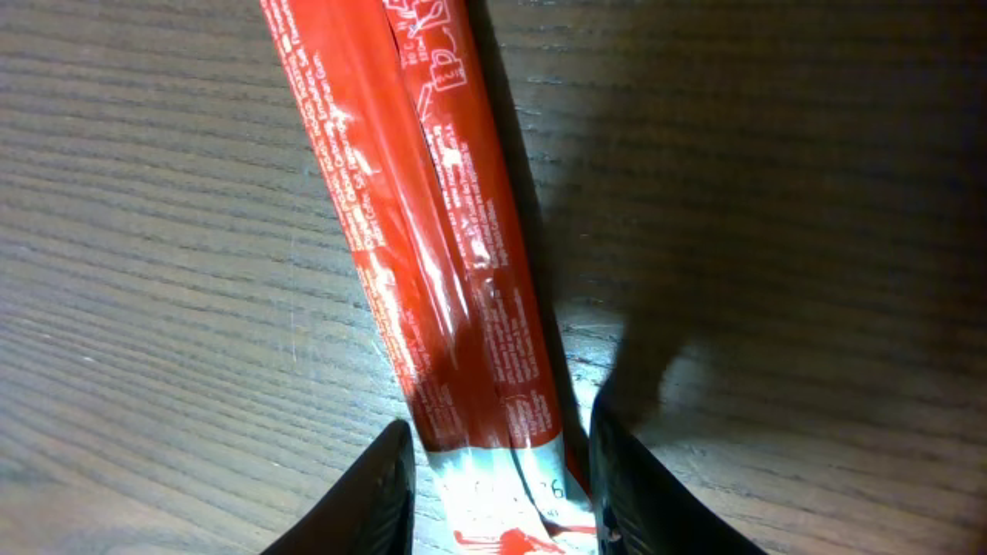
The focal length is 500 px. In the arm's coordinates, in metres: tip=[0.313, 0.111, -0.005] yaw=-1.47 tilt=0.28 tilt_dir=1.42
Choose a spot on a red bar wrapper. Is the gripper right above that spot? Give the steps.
Red bar wrapper: at (423, 202)
Spot straight below the gripper: (488, 458)
Gap right in the picture ~ -0.010 m
Gap up in the picture ~ 0.049 m
Picture right, in the arm's axes = (cos(yaw), sin(yaw)) = (cos(-1.47), sin(-1.47)) = (0.101, -0.995)
Picture up, in the arm's axes = (-sin(yaw), cos(yaw)) = (0.995, 0.101)
Move = gap right * picture right + gap up * picture up = -0.010 * (0.101, -0.995) + 0.049 * (0.995, 0.101) = (0.048, 0.015) m
New position = tip + move = (0.313, 0.111) + (0.048, 0.015) = (0.361, 0.126) m
Distance to move = sqrt(0.048**2 + 0.015**2) = 0.050 m
Lined up (within 0.02 m)? 0.050 >= 0.02, so no
